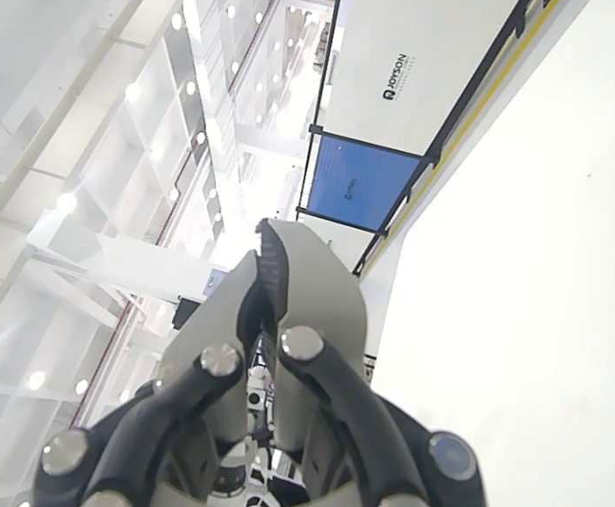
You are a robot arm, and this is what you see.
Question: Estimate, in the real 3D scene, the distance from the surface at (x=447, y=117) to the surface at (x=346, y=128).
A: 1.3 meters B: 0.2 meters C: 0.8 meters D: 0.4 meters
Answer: C

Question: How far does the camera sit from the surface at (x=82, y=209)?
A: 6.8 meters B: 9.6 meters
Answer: A

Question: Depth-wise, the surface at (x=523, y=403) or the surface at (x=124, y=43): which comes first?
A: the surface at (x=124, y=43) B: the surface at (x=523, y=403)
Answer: B

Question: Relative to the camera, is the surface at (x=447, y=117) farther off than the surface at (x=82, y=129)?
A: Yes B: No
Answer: B

